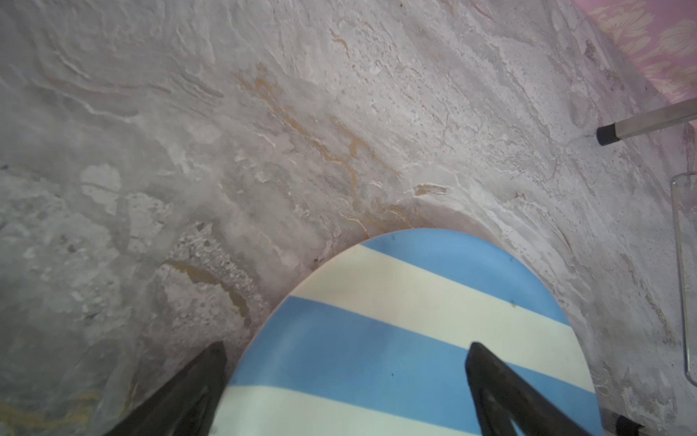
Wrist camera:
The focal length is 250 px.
Comparing pixel <596, 278> with pixel <256, 329>, the nearer to the camera is pixel <256, 329>.
Comparing pixel <535, 193> with pixel <189, 292>, the nearer to the camera is pixel <189, 292>.
Comparing pixel <100, 252> with pixel <503, 46>, the nearer to the camera is pixel <100, 252>.
The range from the camera to pixel <175, 134> is 3.9 inches.
Measured point to point, pixel <100, 252> and pixel <503, 46> are 10.1 inches apart.
